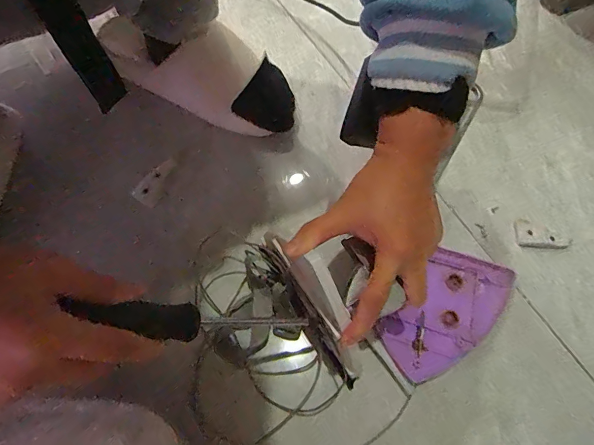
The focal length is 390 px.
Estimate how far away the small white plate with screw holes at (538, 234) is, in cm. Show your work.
Edges: (513, 228), (570, 243)
Actual span: about 6.5 cm
Apparent span = sqrt((570 - 513)^2 + (243 - 228)^2) = 59 px
Depth = focal length * actual span / apparent span = 390 * 6.5 / 59 = 43.0 cm
